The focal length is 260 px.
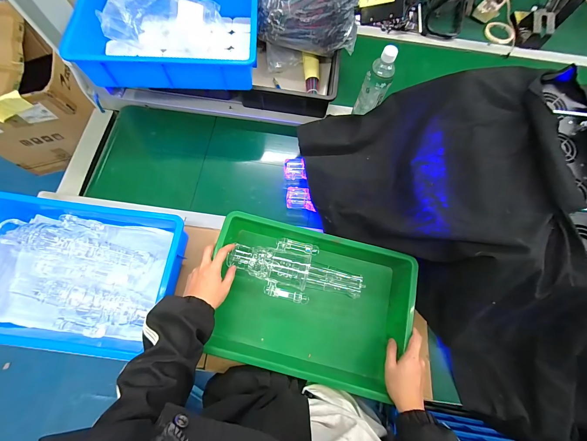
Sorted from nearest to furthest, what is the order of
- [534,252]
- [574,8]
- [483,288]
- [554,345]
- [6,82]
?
1. [534,252]
2. [483,288]
3. [554,345]
4. [574,8]
5. [6,82]

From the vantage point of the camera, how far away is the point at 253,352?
22.06 inches

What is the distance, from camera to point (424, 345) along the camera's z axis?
580mm

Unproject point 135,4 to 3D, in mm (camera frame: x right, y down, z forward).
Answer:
(-346, -473, 566)

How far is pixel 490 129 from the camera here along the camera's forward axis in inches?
19.75

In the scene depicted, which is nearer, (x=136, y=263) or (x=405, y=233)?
(x=405, y=233)

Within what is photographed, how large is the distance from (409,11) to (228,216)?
0.976 meters

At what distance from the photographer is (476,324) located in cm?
51.7

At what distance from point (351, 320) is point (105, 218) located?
0.595 m

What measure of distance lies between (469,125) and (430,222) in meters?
0.212

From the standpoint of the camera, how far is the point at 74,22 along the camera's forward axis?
57.5 centimetres

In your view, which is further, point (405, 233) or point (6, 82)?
point (6, 82)

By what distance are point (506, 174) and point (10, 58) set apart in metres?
1.663

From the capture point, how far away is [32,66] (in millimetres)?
1024

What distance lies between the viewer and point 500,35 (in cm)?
87.4

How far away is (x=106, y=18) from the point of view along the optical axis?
589mm

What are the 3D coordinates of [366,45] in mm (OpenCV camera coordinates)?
(258, -620, 915)

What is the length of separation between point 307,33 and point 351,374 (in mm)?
822

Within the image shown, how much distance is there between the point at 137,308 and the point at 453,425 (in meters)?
1.118

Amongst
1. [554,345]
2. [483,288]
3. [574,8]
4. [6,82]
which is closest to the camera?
[483,288]

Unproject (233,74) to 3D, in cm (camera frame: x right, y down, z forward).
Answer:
(-14.0, -34.1, 60.6)

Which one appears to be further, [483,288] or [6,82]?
[6,82]

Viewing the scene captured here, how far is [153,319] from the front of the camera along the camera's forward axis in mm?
429
